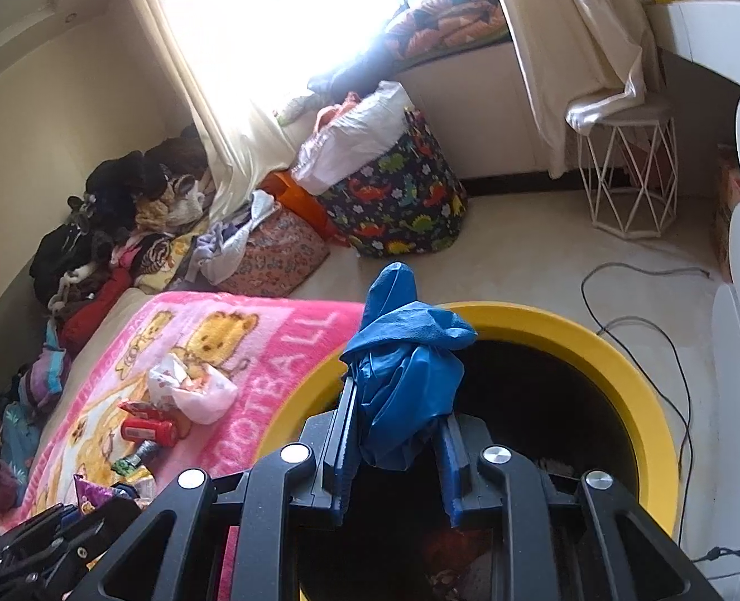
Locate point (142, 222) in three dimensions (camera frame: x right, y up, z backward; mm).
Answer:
(-1221, 412, -1501)

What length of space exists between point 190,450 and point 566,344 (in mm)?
398

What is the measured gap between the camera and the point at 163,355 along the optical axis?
54.4cm

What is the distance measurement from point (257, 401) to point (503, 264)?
3.155 feet

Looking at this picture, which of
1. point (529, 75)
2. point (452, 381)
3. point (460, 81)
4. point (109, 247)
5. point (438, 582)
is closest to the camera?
point (452, 381)

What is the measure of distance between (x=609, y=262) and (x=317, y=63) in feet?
5.171

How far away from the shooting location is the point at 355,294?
1.350 meters

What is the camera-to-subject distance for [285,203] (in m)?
1.609

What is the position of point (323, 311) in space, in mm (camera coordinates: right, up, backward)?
(-56, -13, -416)

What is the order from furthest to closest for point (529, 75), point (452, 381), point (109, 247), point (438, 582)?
point (109, 247) > point (529, 75) > point (438, 582) > point (452, 381)

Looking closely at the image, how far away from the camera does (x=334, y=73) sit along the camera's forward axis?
4.326 ft

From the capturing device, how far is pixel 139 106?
6.337 ft

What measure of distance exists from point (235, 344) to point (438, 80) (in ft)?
4.071

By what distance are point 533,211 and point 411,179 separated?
515mm

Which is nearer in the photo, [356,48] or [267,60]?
[356,48]

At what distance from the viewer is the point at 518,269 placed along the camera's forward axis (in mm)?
1038

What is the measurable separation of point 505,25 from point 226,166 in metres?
1.499

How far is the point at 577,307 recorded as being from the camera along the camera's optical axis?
0.822m

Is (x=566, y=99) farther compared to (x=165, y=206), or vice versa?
(x=165, y=206)

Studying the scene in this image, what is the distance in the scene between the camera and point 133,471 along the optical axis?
286mm

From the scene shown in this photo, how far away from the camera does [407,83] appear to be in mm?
1197

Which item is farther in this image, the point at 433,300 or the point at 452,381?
the point at 433,300

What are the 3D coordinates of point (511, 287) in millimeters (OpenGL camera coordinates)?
(437, 41, -999)
